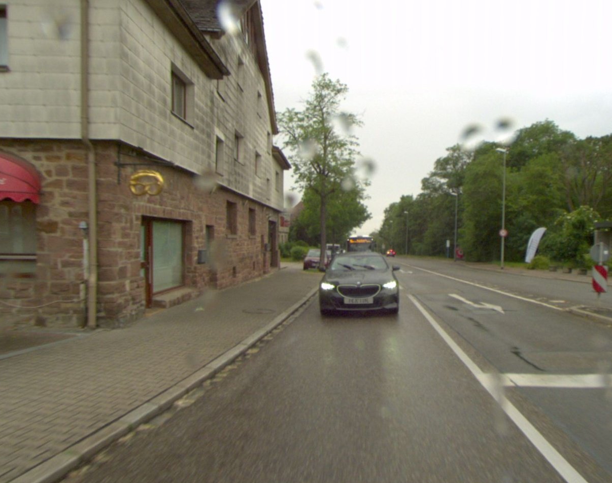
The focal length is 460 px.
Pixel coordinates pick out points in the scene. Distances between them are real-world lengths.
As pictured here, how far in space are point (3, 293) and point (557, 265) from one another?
3522cm

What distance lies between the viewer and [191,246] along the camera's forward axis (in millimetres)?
12796

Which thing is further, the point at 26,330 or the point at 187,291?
the point at 187,291

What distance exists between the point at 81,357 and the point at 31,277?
8.91 ft

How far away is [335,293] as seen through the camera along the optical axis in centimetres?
1024

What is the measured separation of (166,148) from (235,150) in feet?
26.2

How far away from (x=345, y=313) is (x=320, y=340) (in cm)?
179

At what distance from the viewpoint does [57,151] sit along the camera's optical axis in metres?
8.36

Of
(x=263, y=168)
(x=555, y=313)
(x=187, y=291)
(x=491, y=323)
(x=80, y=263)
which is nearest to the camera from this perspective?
(x=80, y=263)

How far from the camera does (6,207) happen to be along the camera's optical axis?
312 inches

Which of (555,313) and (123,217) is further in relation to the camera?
(555,313)

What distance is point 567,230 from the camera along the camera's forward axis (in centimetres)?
4019

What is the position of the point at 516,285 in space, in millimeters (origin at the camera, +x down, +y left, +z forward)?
(1965, -9471, 19640)

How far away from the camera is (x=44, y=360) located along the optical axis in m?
6.77

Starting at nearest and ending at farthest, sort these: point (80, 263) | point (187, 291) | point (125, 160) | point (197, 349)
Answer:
1. point (197, 349)
2. point (80, 263)
3. point (125, 160)
4. point (187, 291)

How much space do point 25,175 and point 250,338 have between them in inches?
184

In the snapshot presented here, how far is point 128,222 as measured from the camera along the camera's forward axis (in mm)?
9035

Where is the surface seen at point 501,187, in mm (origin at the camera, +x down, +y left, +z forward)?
(-5706, -21094, 47715)

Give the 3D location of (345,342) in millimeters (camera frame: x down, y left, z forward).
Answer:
(1816, -760, 8204)

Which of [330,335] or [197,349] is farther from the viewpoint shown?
[330,335]

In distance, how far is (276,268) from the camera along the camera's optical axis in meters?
28.5

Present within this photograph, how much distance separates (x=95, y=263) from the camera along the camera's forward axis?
8.31 m

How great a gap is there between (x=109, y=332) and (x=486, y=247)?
194ft
